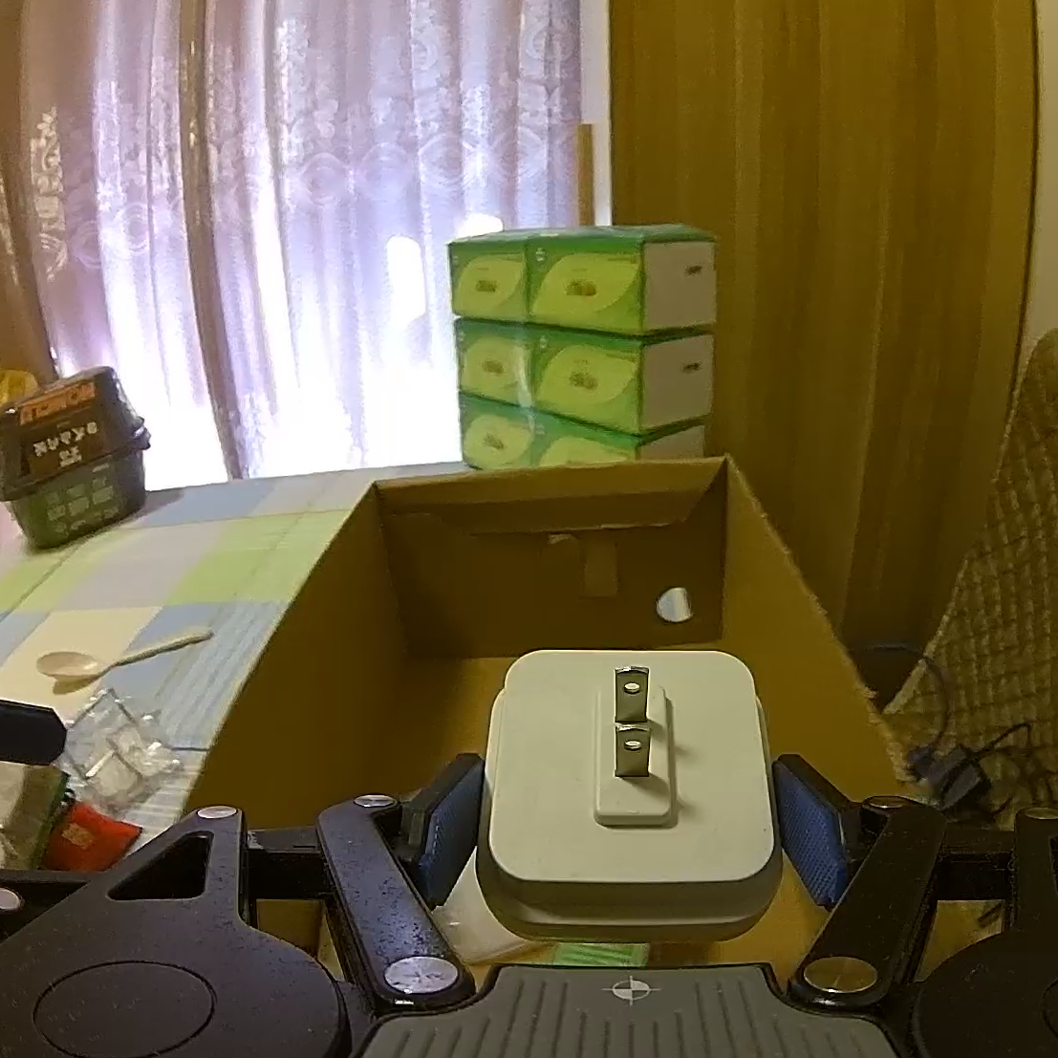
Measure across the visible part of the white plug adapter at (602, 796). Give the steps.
Physical span ≈ 5.2 cm
Endpoints: (484, 796), (771, 796)
Apparent span = 771 − 484 = 287 px
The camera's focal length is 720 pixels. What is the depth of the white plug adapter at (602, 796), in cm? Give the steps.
Distance = focal length × physical span ÷ apparent span = 720 × 5.2 ÷ 287 = 13.0 cm
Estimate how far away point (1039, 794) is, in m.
0.634
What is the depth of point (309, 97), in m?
1.180
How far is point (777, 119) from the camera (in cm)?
61.8
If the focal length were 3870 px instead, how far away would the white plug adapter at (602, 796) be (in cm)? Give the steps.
Distance = focal length × physical span ÷ apparent span = 3870 × 5.2 ÷ 287 = 70.1 cm
